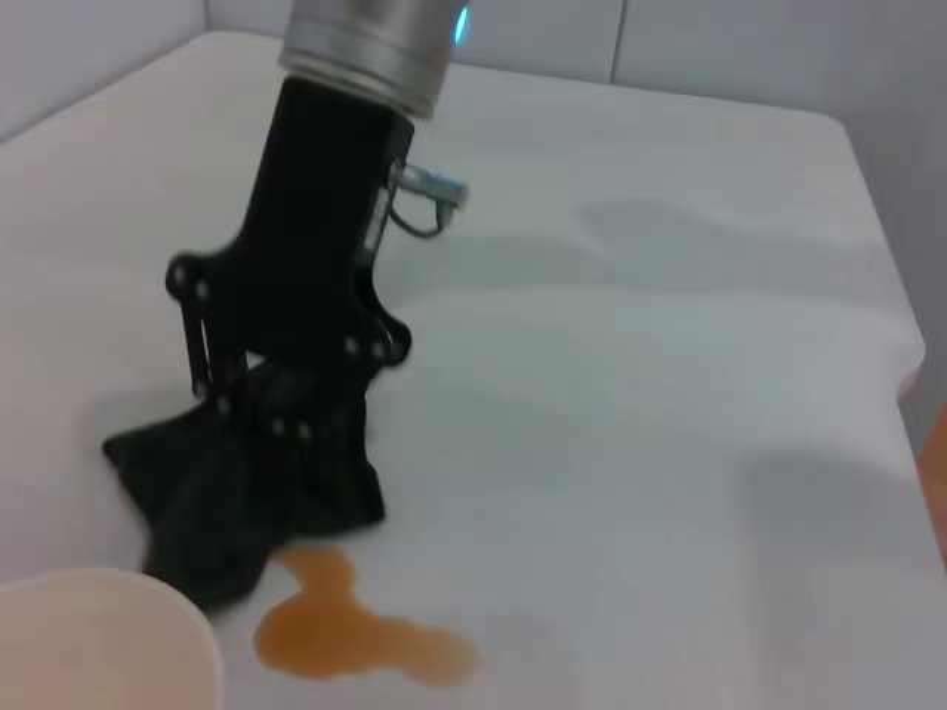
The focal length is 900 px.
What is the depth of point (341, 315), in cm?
31.3
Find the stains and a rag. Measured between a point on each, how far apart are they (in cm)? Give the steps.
Stains: pixel (357, 641), depth: about 31.0 cm
Rag: pixel (238, 496), depth: about 33.1 cm
Offset in the image plane: about 6.5 cm
Depth offset = 33.1 - 31.0 = 2.1 cm
Total distance = sqrt(offset in the image plane^2 + depth offset^2) = sqrt(6.5^2 + 2.1^2) = 6.8 cm
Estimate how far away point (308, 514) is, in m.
0.342
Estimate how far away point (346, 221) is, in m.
0.305
